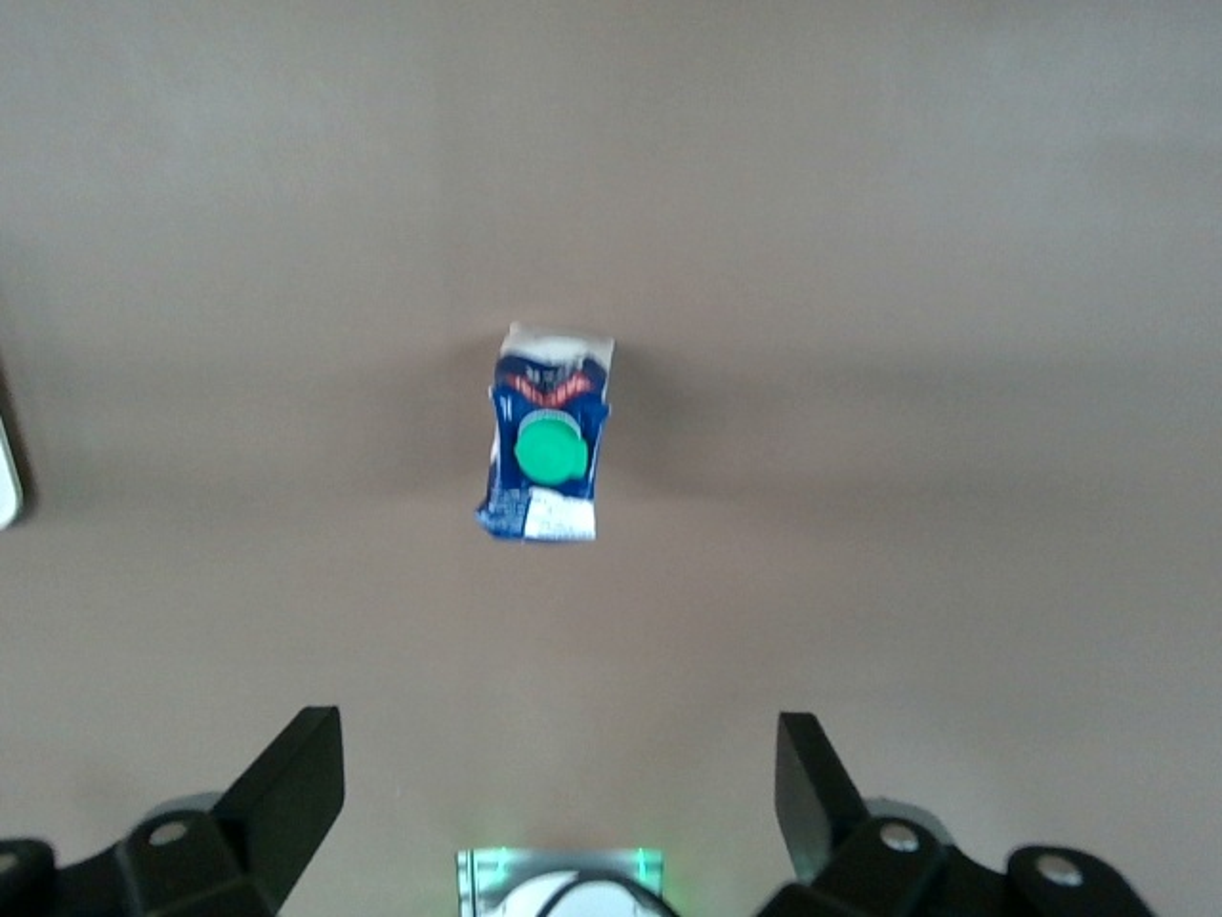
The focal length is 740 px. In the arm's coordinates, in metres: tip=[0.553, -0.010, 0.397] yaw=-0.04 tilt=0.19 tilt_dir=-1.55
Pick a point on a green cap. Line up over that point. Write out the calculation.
Green cap: pixel (554, 453)
Going straight down, the gripper lands at: (583, 457)
Offset right in the image ≈ -0.014 m
Offset up in the image ≈ 0.001 m
Image right, in the arm's axes = (cos(yaw), sin(yaw)) = (cos(-0.04), sin(-0.04)) = (0.999, -0.040)
Image up, in the arm's axes = (-sin(yaw), cos(yaw)) = (0.040, 0.999)
Move = offset right × image right + offset up × image up = -0.014 × (0.999, -0.040) + 0.001 × (0.040, 0.999) = (-0.014, 0.002) m
Goal = tip + move = (0.553, -0.010) + (-0.014, 0.002) = (0.539, -0.008) m
Length of the move = √((-0.014)² + 0.002²) = 0.014 m
Already lined up (within 0.02 m)? 0.014 < 0.02, so yes
